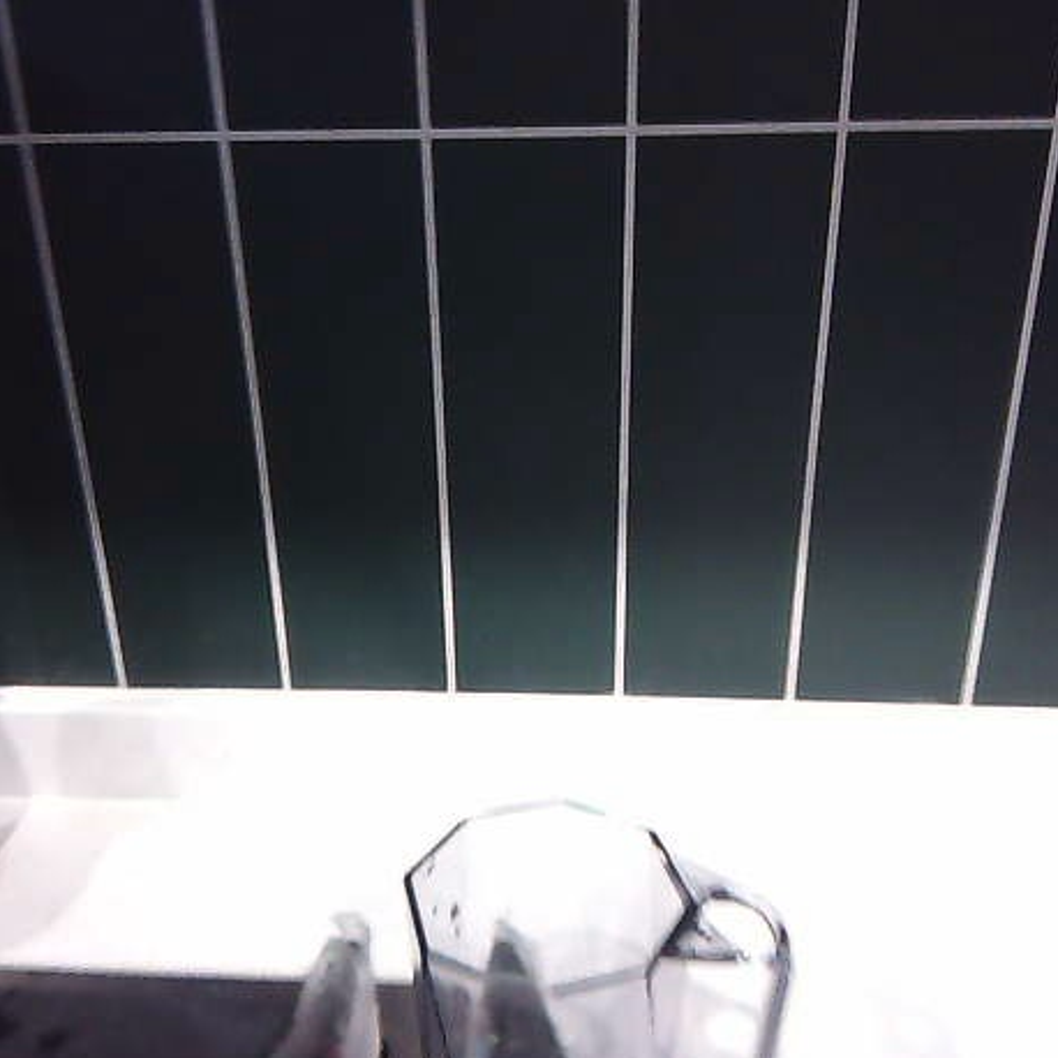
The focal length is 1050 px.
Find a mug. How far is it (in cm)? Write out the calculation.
Location: (574, 925)
Endpoints: (419, 955), (791, 955)
Apparent span = 791 - 419 = 372 px
Physical span ≈ 10.1 cm
Depth = focal length × physical span / apparent span = 1050 × 10.1 / 372 = 28.5 cm
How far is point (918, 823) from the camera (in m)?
0.48
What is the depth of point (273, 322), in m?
0.42
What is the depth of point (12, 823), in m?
0.49
